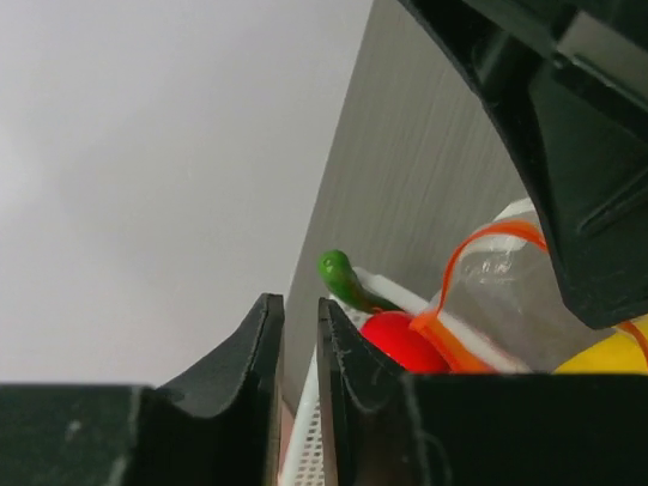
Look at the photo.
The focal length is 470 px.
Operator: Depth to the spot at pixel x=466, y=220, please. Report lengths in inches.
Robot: 19.9
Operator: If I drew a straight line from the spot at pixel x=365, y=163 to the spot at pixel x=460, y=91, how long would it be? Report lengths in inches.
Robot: 6.9
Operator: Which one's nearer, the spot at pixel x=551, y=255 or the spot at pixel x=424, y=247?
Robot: spot at pixel x=551, y=255
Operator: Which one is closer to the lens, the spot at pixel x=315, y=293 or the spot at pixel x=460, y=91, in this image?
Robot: spot at pixel x=460, y=91
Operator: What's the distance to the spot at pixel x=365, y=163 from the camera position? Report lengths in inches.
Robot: 26.2
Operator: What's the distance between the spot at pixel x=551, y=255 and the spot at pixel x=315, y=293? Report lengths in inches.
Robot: 24.9
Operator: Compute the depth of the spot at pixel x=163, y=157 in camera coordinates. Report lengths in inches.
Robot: 24.9
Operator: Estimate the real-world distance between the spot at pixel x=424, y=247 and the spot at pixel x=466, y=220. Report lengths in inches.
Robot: 2.6
